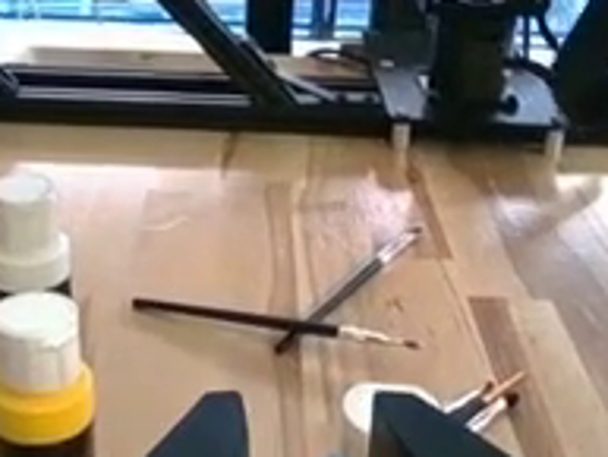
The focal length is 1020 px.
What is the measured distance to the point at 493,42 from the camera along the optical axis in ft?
2.33

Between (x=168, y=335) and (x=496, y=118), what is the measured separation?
0.34m

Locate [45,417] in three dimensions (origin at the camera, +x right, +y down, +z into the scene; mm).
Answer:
(-79, 58, 305)

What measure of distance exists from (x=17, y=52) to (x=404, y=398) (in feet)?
2.48

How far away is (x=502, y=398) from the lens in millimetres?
452

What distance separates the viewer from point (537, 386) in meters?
0.47

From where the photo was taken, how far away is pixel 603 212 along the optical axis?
645mm

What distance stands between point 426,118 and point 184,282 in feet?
0.85

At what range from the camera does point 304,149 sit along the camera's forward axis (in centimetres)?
70.1

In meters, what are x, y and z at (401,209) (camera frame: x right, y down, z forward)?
(0.058, -0.011, 0.628)

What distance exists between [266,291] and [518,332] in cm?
12.7

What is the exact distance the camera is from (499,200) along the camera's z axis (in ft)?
2.13

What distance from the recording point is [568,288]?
554 millimetres

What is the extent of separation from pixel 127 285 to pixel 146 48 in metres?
0.36

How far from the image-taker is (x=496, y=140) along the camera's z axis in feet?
2.39

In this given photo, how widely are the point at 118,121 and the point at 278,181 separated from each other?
14.2cm

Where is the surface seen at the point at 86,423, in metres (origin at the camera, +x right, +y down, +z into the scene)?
(-0.069, 0.062, 0.317)

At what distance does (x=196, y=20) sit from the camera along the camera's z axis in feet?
2.28
